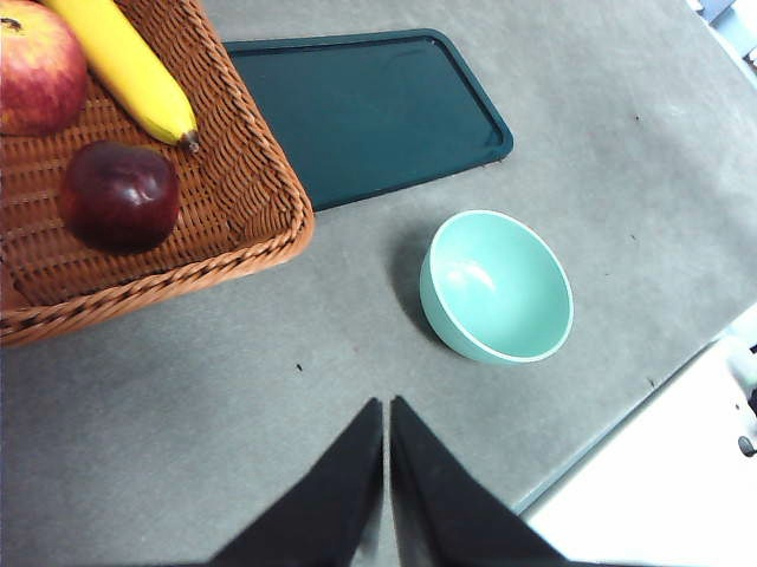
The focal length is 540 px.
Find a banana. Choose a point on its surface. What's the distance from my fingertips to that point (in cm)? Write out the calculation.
Where the fingertips would meet: at (391, 413), depth ≈ 12.3 cm
Banana: at (128, 70), depth ≈ 34.1 cm
Ahead = object depth - fingertip depth = 34.1 - 12.3 = 21.8 cm
Right of the fingertips ≈ -16.5 cm
Down from the fingertips ≈ -16.5 cm
Total distance = √(ahead² + right² + down²) = √(21.8² + (-16.5)² + (-16.5)²) = 31.9 cm
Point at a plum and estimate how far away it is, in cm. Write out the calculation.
Location: (118, 195)
Edge pixels: (109, 253), (130, 144)
Span in the image = √((130 - 109)² + (253 - 144)²) = 111 px
True span ≈ 6.2 cm
Depth = focal length · true span / span in the image = 540 · 6.2 / 111 = 30.2 cm
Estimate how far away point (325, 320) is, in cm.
37.8
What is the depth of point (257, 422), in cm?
32.9
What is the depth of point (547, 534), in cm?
37.5
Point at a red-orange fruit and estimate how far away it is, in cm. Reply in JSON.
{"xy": [39, 66], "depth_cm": 29.3}
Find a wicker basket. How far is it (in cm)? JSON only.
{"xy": [256, 177], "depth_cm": 35.0}
